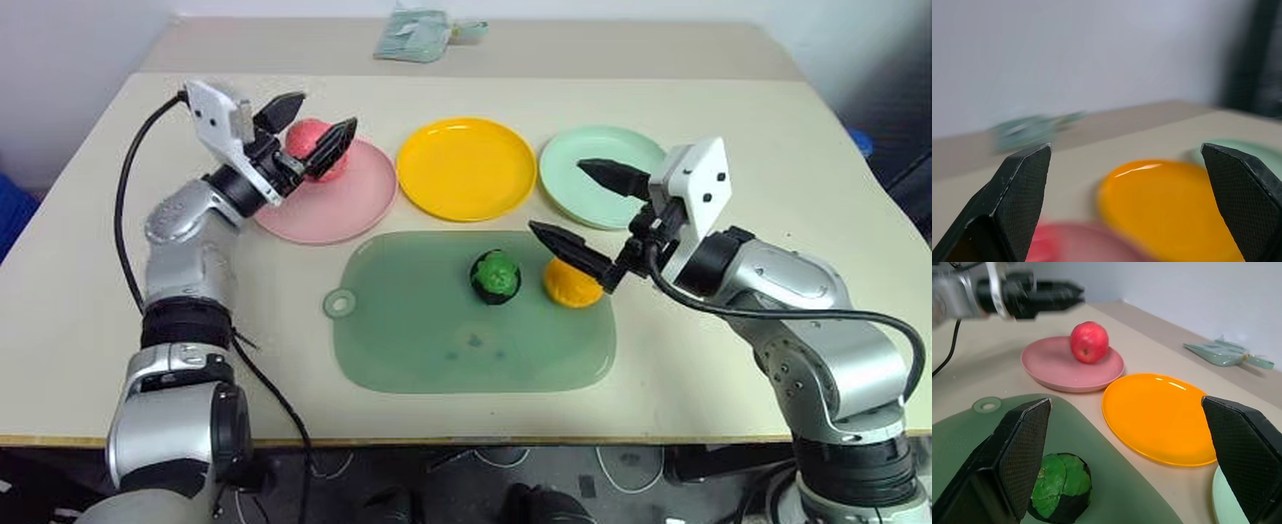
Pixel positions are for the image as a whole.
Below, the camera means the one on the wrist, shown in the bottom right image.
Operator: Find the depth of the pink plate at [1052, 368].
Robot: Estimated at 40.1 centimetres.
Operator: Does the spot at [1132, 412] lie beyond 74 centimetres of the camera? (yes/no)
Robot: No.
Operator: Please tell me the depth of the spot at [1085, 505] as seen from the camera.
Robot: About 19.0 centimetres from the camera.
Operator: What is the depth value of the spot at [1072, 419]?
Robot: 30.5 centimetres.
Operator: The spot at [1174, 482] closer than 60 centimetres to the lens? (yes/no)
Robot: Yes.
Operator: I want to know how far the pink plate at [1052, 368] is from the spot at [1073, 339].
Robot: Straight line: 6.7 centimetres.
